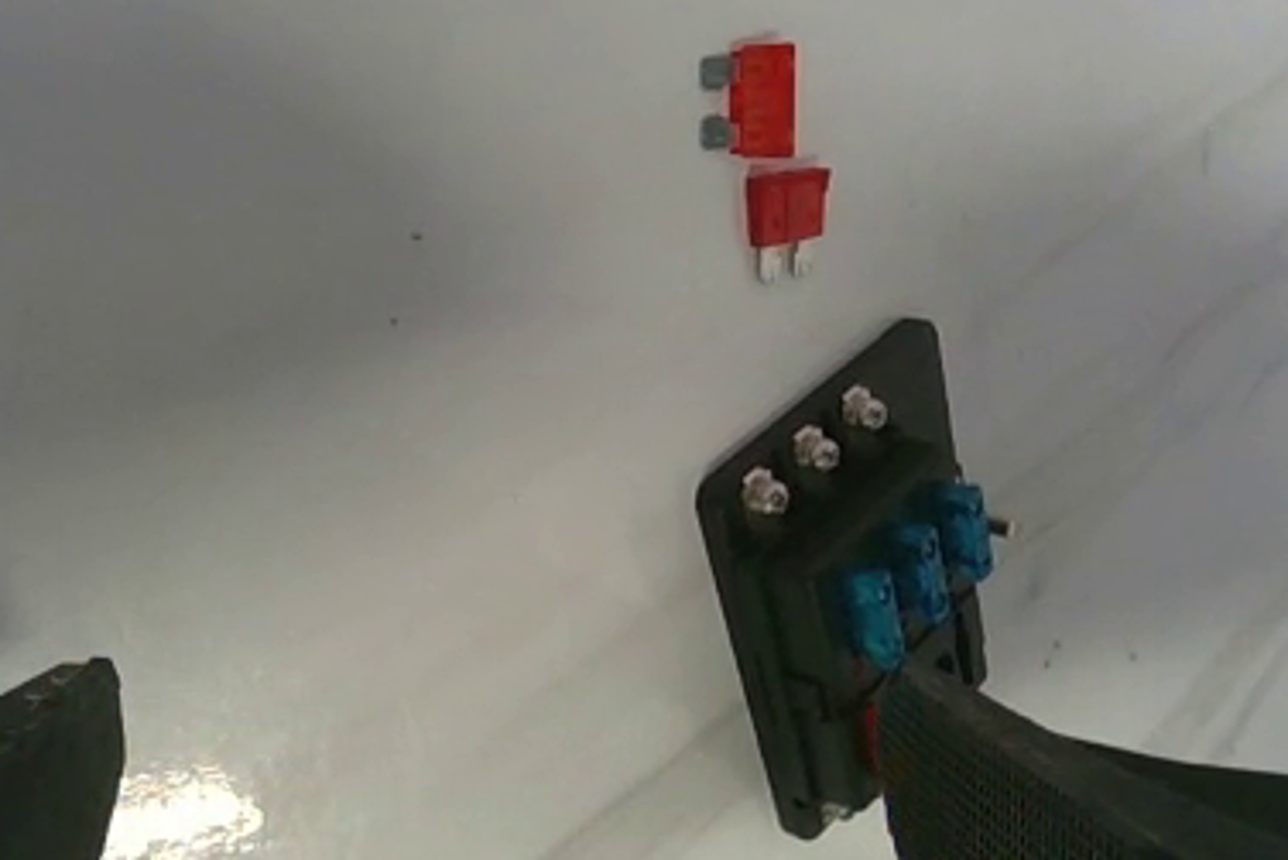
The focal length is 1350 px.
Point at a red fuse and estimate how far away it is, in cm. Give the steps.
Pixel: (758, 80)
Edges: (748, 46), (748, 155)
Size in pixels = 155 - 46 = 109 px
Real size ≈ 1.8 cm
Distance = focal length · real size / size in pixels = 1350 · 1.8 / 109 = 22.3 cm
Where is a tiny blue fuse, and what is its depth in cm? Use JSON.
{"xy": [957, 501], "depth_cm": 24.6}
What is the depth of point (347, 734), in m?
0.196
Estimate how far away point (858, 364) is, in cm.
25.4
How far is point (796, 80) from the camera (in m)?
0.225
